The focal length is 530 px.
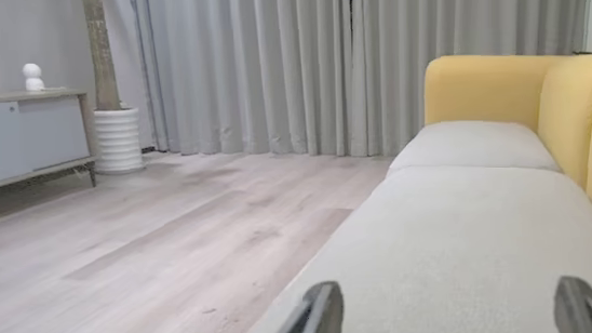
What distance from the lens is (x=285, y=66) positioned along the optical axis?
3839 mm

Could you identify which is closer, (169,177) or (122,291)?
(122,291)

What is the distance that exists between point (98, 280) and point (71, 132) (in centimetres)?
136.6

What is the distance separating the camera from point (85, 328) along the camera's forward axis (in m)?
1.476

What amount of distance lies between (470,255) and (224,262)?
1.242 metres

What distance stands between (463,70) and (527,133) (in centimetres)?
60.2

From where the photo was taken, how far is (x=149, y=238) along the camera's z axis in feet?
7.182

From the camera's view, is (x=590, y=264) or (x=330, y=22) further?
(x=330, y=22)

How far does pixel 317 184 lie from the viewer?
2.937 metres

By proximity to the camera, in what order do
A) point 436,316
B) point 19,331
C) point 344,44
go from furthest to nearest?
point 344,44 > point 19,331 > point 436,316

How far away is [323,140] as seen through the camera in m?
3.844

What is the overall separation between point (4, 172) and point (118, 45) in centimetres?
146.2

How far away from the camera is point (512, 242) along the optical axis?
0.788m

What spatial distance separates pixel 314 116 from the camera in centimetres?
383.9

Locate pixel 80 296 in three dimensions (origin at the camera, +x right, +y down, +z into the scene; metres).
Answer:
(-0.604, 0.380, 1.685)

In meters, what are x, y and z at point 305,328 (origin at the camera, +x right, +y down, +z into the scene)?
(0.001, 0.030, 0.099)

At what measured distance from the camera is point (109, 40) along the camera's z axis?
3548mm

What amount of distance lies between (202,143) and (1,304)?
2494 mm

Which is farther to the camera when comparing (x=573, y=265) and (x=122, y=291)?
(x=122, y=291)

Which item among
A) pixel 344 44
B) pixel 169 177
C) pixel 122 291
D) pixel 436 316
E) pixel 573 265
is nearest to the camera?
pixel 436 316

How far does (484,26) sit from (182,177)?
2.047m

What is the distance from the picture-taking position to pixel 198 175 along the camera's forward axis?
10.907 feet

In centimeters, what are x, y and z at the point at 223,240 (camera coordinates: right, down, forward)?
(-26.3, 27.9, 209.6)
